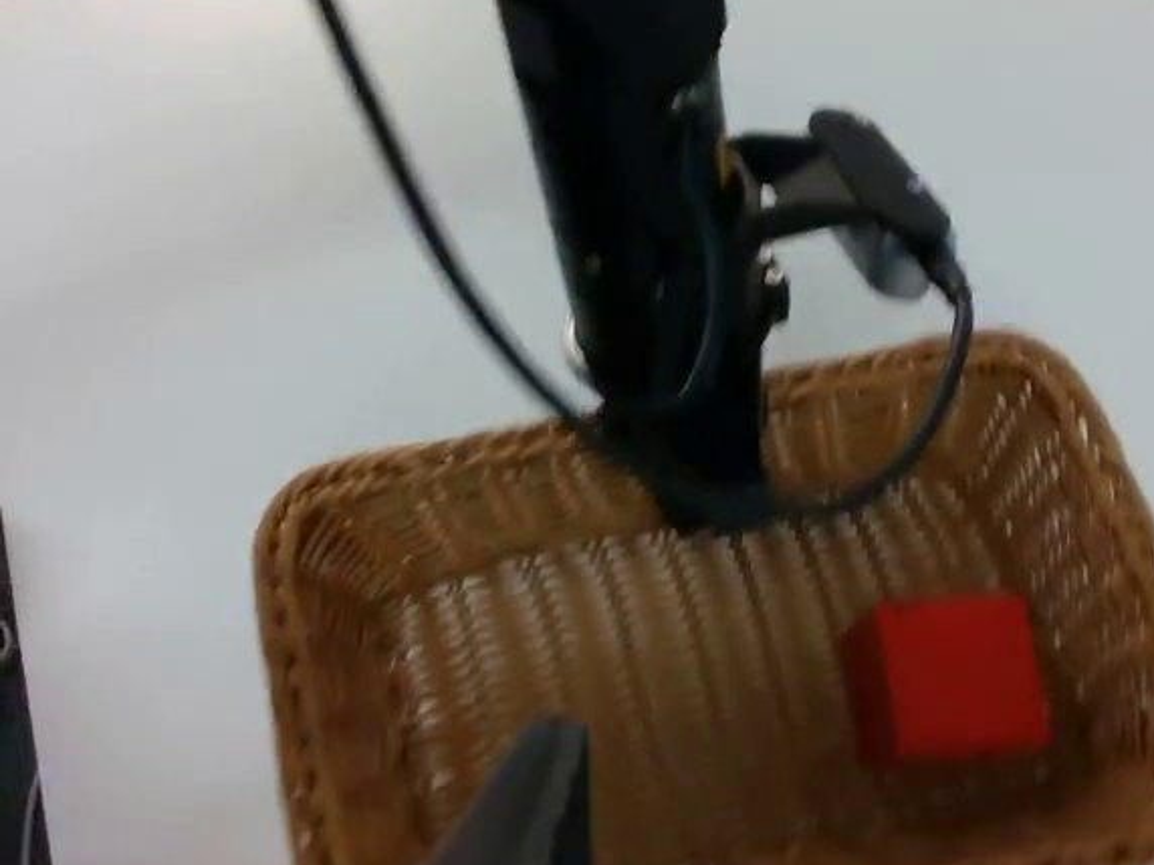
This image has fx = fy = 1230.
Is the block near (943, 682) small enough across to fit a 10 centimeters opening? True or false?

true

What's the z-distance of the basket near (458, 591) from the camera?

50.9 centimeters

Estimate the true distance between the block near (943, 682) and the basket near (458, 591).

19.7 centimeters

